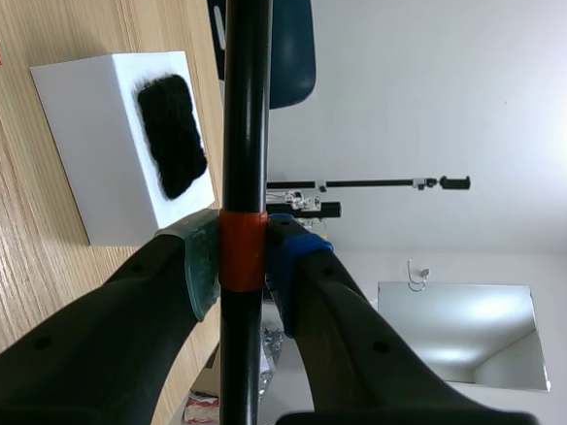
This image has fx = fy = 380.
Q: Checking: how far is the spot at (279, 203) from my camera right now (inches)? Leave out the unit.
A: 77.5
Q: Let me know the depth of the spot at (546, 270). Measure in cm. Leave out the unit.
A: 235.4
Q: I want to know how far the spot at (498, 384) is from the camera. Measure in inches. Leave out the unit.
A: 96.0
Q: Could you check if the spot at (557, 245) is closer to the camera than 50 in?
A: no
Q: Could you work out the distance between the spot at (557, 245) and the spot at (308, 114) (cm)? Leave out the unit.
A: 172.8
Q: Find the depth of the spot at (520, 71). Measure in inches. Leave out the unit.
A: 58.7
